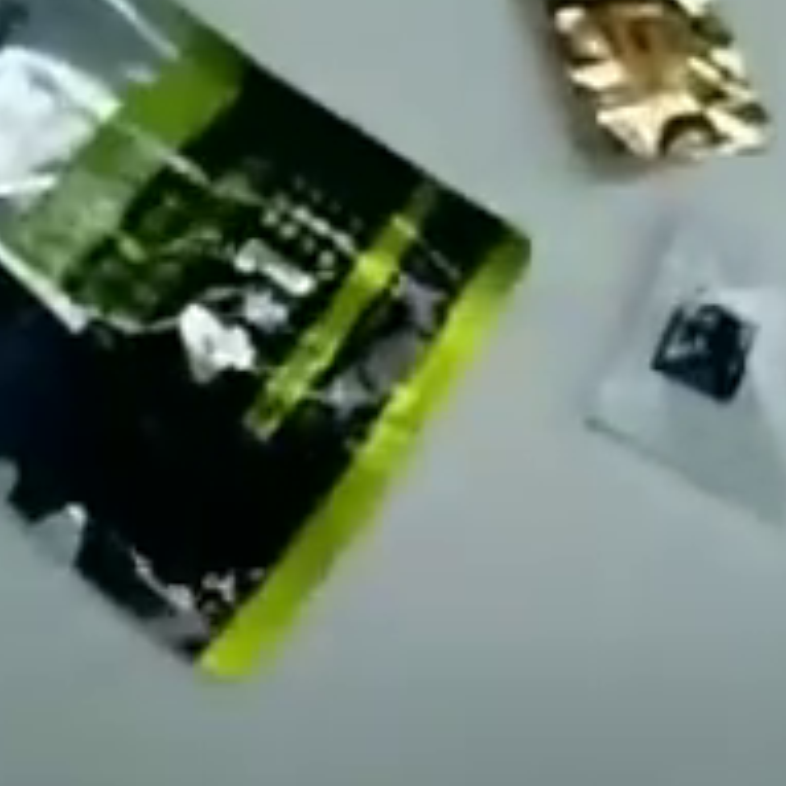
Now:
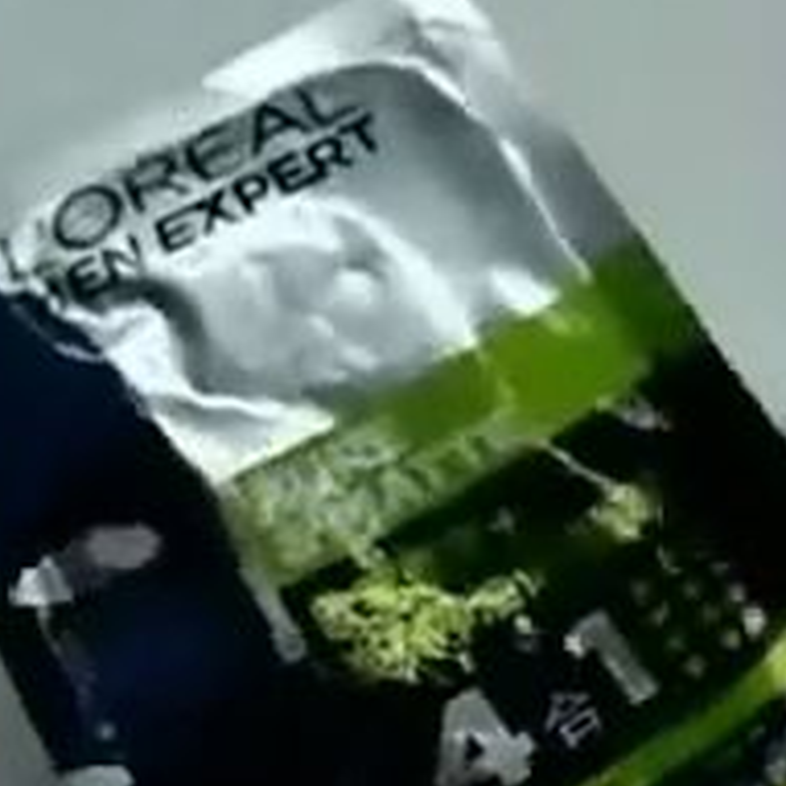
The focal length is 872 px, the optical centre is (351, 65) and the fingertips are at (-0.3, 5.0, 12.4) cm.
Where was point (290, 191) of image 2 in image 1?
out of view
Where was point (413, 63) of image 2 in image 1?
out of view
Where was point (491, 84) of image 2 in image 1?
out of view
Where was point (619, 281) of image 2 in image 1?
[198, 51]
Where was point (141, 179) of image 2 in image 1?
out of view
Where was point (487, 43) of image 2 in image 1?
out of view
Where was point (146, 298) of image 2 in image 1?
out of view
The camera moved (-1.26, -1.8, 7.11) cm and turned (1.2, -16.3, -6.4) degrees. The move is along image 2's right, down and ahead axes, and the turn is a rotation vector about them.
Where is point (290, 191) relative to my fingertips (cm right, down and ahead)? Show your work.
Match in image 1: out of view, so can't triangulate
Depth by eye ≈ 14.1 cm
Right of the camera = (x − centre x) × depth / focal length = (290 − 351) × 14.1 / 872 = -1.0 cm
Down from the camera = (y − centre y) × depth / focal length = (191 − 65) × 14.1 / 872 = 2.0 cm
From the fingertips = (right, down, depth) − fingertips = (-1.0, 2.0, 14.1) − (-0.3, 5.0, 12.4) = (-0.7, -3.0, 1.7) cm
Between the fingers? no
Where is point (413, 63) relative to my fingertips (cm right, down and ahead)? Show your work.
Match in image 1: out of view, so can't triangulate
Depth by eye ≈ 15.6 cm
Right of the camera = (x − centre x) × depth / focal length = (413 − 351) × 15.6 / 872 = 1.1 cm
Down from the camera = (y − centre y) × depth / focal length = (63 − 65) × 15.6 / 872 = 0.0 cm
From the fingertips = (right, down, depth) − fingertips = (1.1, 0.0, 15.6) − (-0.3, 5.0, 12.4) = (1.4, -5.0, 3.2) cm
Between the fingers? no
